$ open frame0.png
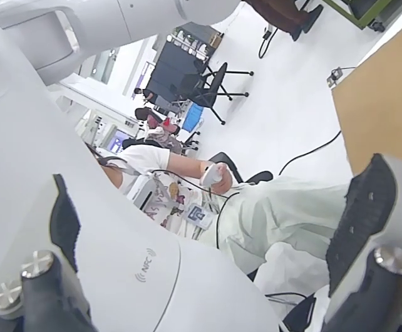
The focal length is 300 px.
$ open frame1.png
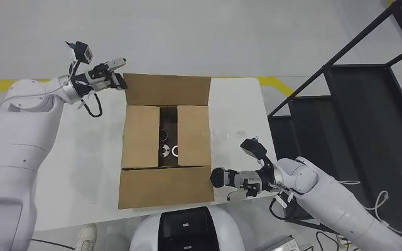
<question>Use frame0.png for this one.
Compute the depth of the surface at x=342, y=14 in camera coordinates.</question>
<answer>1618 mm.</answer>
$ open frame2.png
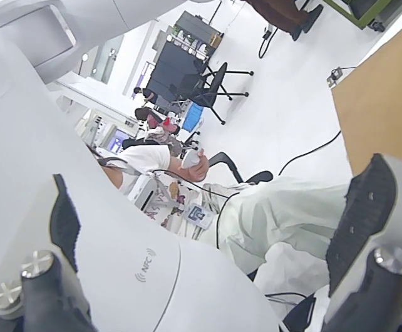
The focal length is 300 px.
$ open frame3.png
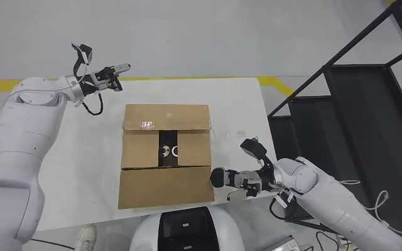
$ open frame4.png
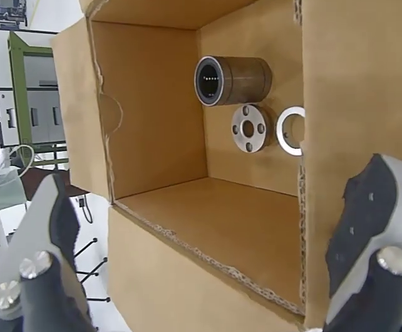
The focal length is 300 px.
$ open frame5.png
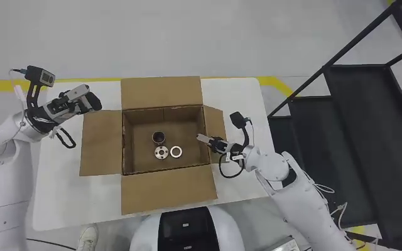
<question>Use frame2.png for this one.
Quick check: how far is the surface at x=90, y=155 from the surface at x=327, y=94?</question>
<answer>1979 mm.</answer>
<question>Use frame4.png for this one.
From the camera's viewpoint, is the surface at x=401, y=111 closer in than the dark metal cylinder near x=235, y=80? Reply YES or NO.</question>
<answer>YES.</answer>
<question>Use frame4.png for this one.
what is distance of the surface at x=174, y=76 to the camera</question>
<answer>427 mm.</answer>
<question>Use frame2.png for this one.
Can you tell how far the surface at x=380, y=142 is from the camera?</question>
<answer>256 mm.</answer>
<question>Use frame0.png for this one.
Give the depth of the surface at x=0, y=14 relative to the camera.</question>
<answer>372 mm.</answer>
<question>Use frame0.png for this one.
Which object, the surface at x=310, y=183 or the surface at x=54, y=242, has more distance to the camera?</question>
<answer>The surface at x=310, y=183.</answer>
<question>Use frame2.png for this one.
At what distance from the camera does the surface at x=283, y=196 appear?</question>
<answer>821 mm.</answer>
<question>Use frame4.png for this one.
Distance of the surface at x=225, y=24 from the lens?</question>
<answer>377 mm.</answer>
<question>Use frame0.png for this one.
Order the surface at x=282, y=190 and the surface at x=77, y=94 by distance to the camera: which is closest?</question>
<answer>The surface at x=282, y=190.</answer>
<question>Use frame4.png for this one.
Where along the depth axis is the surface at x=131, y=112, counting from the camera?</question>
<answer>399 mm.</answer>
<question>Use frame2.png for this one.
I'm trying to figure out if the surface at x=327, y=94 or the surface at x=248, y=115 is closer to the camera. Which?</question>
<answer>The surface at x=327, y=94.</answer>
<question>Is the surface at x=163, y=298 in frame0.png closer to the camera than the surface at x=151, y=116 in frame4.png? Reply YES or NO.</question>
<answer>YES.</answer>
